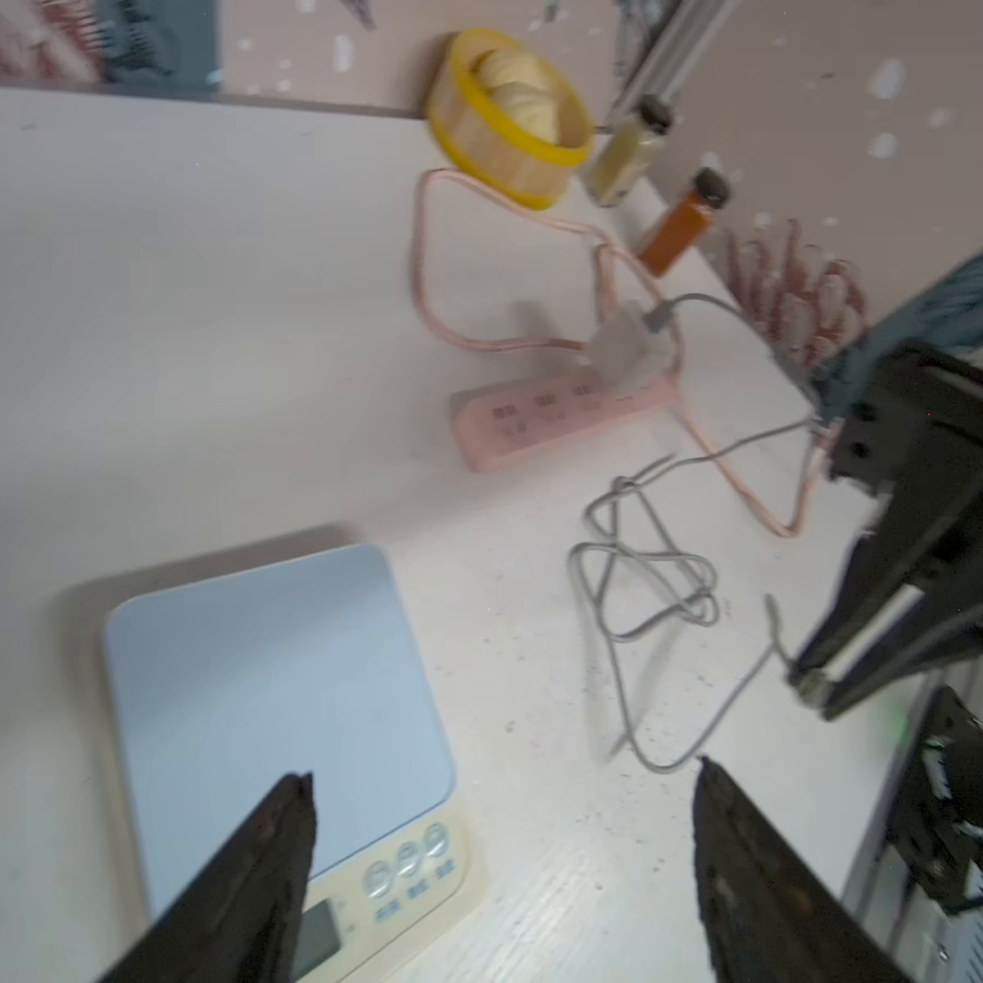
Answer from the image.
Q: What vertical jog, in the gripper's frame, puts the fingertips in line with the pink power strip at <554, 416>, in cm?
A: Down by 6.0 centimeters
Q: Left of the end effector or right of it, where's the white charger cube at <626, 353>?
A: Right
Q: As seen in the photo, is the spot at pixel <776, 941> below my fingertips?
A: Yes
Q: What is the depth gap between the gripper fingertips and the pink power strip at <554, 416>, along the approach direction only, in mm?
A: 330 millimeters
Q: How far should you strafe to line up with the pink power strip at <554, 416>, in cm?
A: Right by 4.5 centimeters
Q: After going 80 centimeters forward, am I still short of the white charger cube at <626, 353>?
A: No
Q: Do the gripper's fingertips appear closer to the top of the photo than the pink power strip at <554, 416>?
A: No
